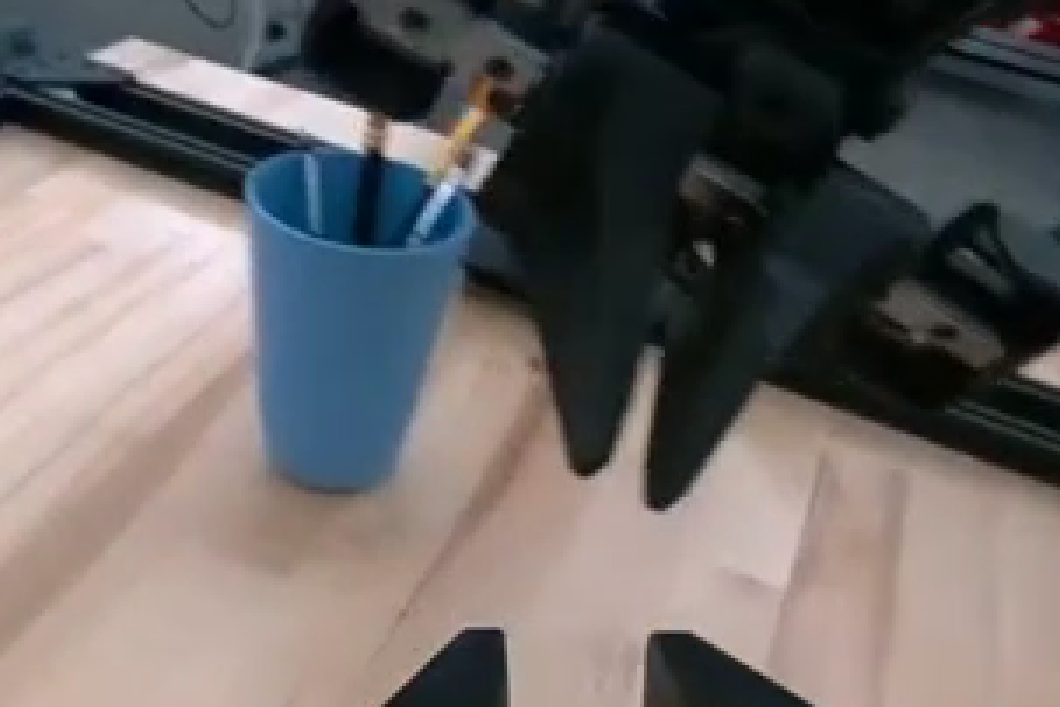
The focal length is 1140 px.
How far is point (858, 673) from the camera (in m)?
0.45
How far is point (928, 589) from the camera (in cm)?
50.5
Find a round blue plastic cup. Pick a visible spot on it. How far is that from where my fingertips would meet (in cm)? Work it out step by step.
Where the fingertips would meet: at (583, 691), depth ≈ 11.0 cm
Round blue plastic cup: at (348, 302), depth ≈ 41.3 cm
Forward = object depth − fingertip depth = 41.3 − 11.0 = 30.3 cm
Right of the fingertips ≈ -5.7 cm
Down from the fingertips ≈ -8.8 cm
Straight-line distance = √(forward² + right² + down²) = √(30.3² + (-5.7)² + (-8.8)²) = 32.1 cm
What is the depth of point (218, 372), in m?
0.54
